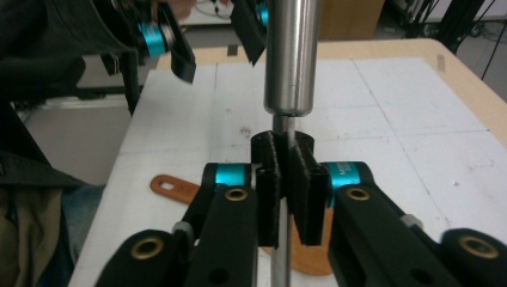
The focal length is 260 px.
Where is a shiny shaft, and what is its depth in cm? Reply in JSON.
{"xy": [294, 14], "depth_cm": 8.4}
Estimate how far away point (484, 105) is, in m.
0.417
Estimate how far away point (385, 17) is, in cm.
210.8
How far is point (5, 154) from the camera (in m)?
0.375
